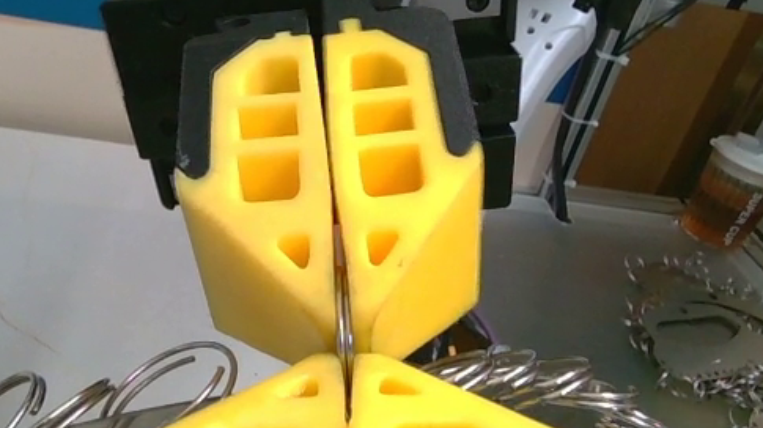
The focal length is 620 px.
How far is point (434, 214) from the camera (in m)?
0.095
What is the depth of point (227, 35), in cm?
12.7
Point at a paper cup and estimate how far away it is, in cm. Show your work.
Pixel: (737, 188)
Endpoints: (719, 246), (759, 142)
Apparent span = √((759 − 719)² + (246 − 142)²) = 111 px
Real span ≈ 13.7 cm
Distance = focal length × real span / apparent span = 620 × 13.7 / 111 = 76.5 cm
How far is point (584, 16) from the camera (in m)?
0.443
